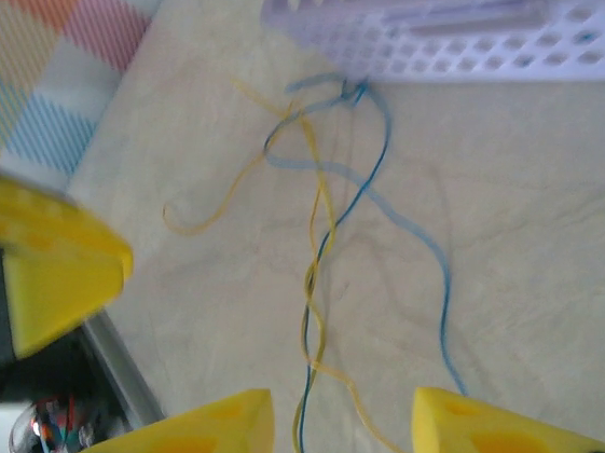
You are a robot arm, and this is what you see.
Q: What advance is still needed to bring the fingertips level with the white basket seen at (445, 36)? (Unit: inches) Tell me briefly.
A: The white basket seen at (445, 36): 6.4 inches.
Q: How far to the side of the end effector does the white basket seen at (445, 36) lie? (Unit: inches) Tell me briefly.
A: About 2.0 inches to the right.
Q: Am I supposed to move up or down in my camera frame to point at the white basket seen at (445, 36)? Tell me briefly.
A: Move up in the image.
